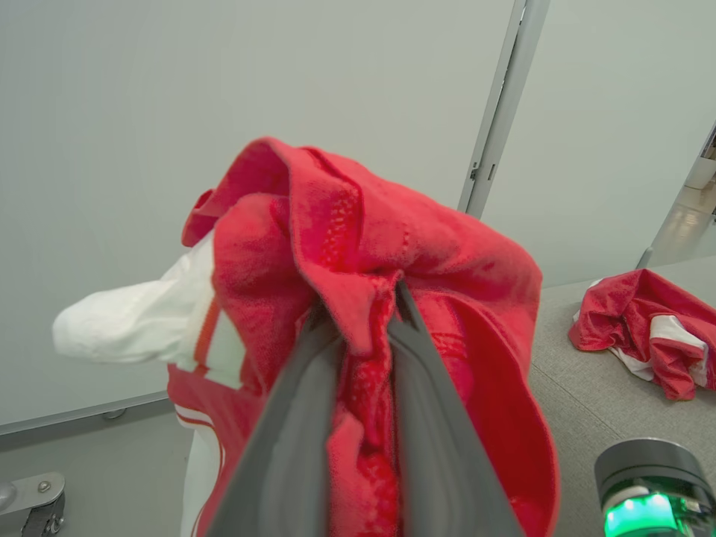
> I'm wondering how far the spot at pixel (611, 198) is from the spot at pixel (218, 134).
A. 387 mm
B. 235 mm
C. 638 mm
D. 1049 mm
D.
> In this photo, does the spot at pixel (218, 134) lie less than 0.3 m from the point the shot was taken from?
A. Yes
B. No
B.
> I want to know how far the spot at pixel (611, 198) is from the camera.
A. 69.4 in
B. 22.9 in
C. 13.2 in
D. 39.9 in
D.
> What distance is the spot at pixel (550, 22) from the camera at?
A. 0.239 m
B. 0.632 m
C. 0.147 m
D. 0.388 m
B.
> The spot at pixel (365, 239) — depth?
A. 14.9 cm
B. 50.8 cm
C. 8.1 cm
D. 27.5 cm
C.
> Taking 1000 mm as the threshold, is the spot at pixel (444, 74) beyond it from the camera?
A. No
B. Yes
A.
